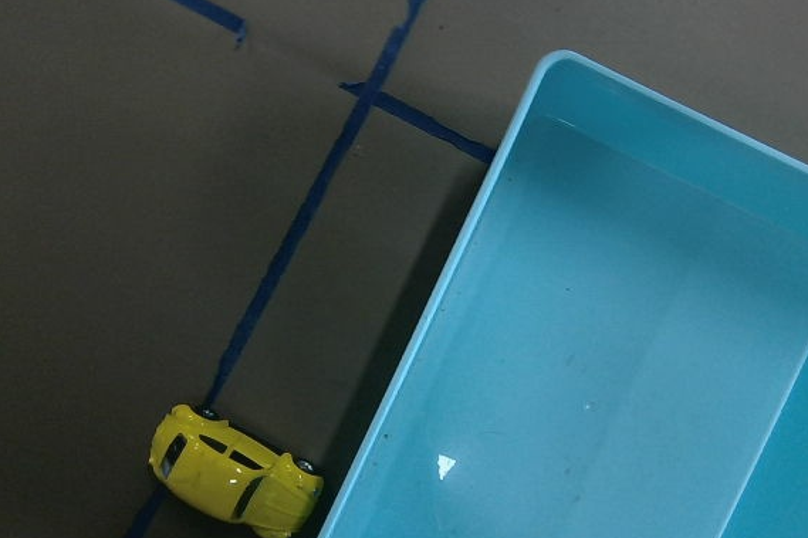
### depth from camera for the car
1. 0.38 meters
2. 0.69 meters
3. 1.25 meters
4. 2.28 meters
1.

